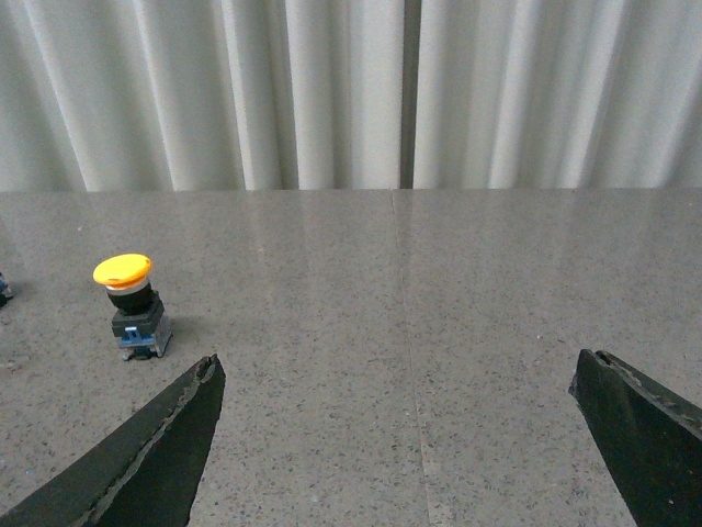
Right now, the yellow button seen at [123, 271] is 27 centimeters from the gripper tips.
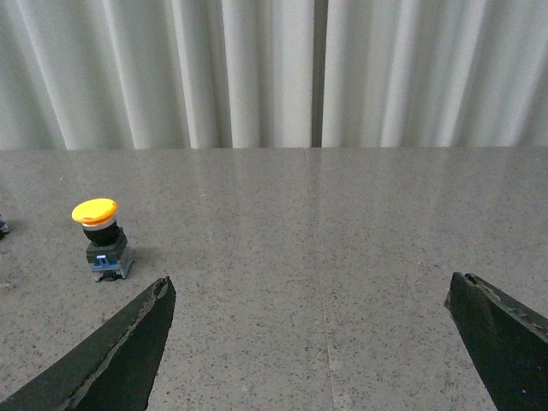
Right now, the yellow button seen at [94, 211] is 27 centimeters from the gripper tips.
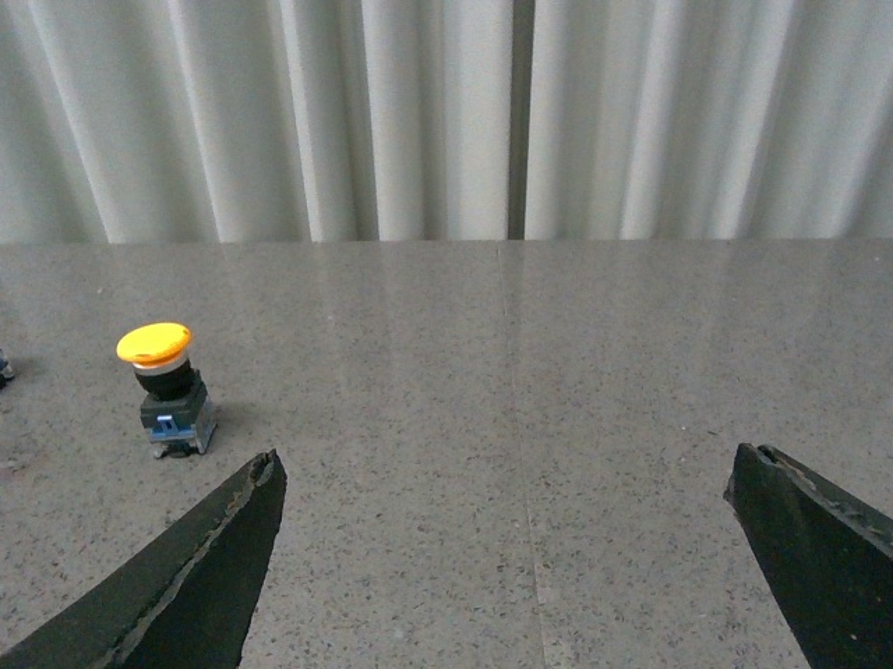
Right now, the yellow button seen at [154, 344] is 27 centimeters from the gripper tips.
